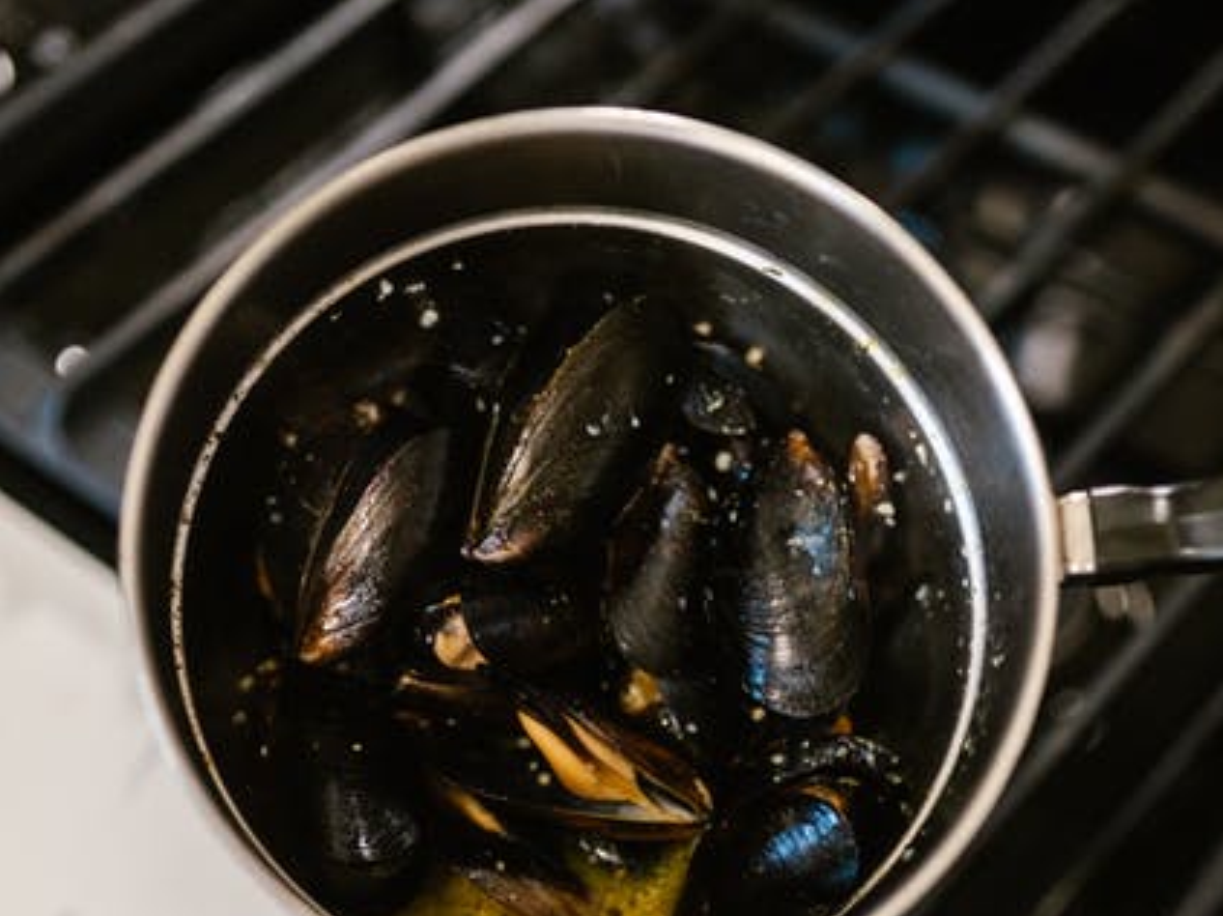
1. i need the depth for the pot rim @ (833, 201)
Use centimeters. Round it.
52 cm
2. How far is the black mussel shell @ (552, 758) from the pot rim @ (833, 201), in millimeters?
114 mm
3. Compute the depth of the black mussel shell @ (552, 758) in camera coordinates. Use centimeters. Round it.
55 cm
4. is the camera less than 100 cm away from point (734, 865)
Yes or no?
yes
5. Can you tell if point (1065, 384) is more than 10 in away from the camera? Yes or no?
yes
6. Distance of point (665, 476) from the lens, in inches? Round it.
22 in
